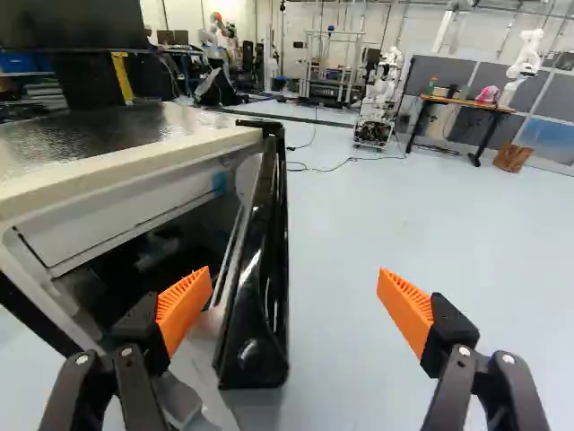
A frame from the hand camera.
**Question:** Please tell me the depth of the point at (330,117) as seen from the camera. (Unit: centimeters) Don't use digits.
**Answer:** four hundred eighty-seven centimetres

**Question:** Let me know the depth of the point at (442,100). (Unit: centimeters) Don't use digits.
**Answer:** two hundred seventy-eight centimetres

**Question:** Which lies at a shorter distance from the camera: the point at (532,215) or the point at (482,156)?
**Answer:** the point at (532,215)

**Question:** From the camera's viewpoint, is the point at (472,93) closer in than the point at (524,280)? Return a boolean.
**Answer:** false

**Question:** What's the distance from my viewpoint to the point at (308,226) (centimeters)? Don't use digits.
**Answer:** one hundred fifty-four centimetres

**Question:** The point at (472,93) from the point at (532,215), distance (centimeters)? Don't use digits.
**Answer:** one hundred ninety-six centimetres

